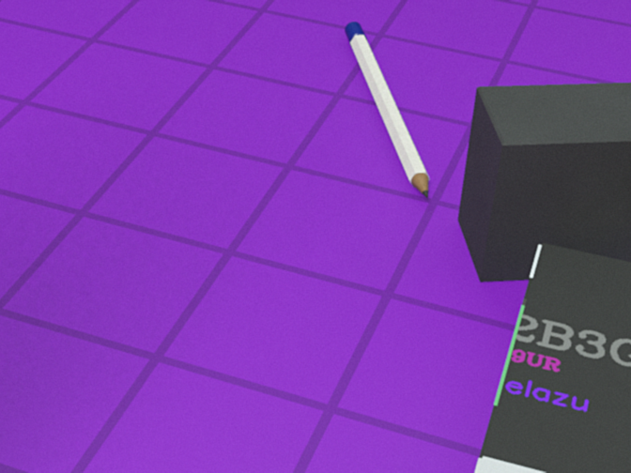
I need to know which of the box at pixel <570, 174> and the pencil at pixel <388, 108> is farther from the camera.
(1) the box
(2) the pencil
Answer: 2
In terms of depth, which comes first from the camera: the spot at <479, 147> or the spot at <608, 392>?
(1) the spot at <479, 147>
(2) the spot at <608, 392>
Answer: 2
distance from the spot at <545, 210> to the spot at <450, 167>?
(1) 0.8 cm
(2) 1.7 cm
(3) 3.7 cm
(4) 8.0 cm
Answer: 4
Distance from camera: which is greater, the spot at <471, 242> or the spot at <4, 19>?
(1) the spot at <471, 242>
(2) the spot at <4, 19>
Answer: 2
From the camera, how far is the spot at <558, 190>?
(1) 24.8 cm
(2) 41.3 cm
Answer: 2
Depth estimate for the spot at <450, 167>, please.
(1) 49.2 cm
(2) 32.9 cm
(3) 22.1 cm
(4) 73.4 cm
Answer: 1
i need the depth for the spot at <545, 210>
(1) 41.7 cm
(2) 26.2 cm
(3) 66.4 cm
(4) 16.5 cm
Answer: 1
